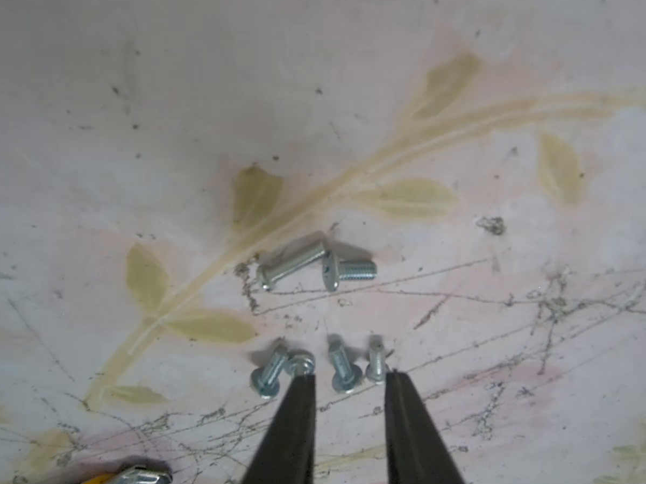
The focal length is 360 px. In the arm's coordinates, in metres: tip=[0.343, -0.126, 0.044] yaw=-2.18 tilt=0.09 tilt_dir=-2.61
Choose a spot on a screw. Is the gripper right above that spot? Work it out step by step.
Screw: at (312, 251)
Spot straight below the gripper: (344, 302)
Gap right in the image ≈ -0.010 m
Gap up in the image ≈ 0.023 m
Image right, in the arm's axes = (cos(yaw), sin(yaw)) = (cos(-2.18), sin(-2.18)) = (-0.572, -0.820)
Image up, in the arm's axes = (-sin(yaw), cos(yaw)) = (0.820, -0.572)
Move = gap right * image right + gap up * image up = -0.010 * (-0.572, -0.820) + 0.023 * (0.820, -0.572) = (0.025, -0.005) m
New position = tip + move = (0.343, -0.126) + (0.025, -0.005) = (0.368, -0.131) m
Length of the move = sqrt(0.025^2 + (-0.005)^2) = 0.025 m
Lined up (within 0.02 m)? 0.025 >= 0.02, so no
